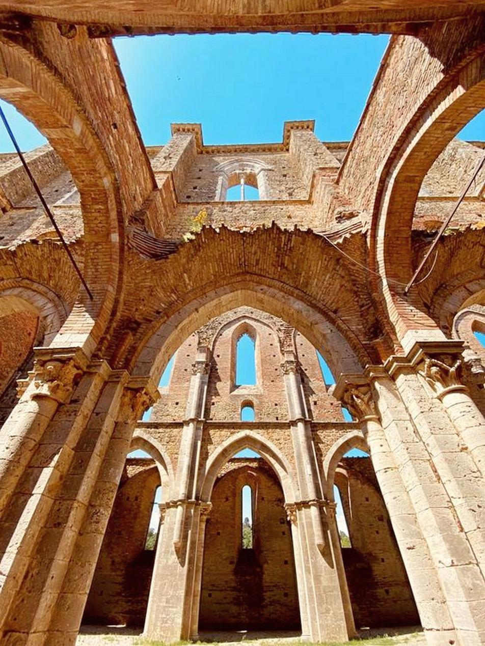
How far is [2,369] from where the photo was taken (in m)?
7.88

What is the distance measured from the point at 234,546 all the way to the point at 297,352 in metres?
7.71

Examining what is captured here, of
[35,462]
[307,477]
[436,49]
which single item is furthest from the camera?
[307,477]

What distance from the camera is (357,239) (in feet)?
17.6

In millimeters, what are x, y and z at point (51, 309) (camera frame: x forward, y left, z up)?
(5039, 2894, 209)

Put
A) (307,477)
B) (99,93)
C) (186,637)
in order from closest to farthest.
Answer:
(99,93) < (186,637) < (307,477)

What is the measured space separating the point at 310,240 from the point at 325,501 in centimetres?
785

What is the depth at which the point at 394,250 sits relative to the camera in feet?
16.8

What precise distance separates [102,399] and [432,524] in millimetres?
3605

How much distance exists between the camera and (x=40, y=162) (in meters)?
12.4

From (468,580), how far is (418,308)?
306 centimetres

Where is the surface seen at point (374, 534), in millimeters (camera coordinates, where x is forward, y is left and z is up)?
(12008, -4779, -7661)

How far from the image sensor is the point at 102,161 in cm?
486

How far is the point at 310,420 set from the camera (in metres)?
11.5

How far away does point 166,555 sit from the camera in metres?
8.77

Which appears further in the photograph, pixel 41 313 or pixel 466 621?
pixel 41 313

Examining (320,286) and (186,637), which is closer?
(320,286)

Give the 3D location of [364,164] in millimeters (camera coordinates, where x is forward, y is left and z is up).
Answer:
(6340, -2319, 3024)

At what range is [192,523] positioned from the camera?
920 centimetres

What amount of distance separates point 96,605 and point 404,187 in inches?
575

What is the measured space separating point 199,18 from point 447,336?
4.63m

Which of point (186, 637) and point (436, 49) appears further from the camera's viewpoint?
point (186, 637)

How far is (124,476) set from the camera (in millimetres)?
12820
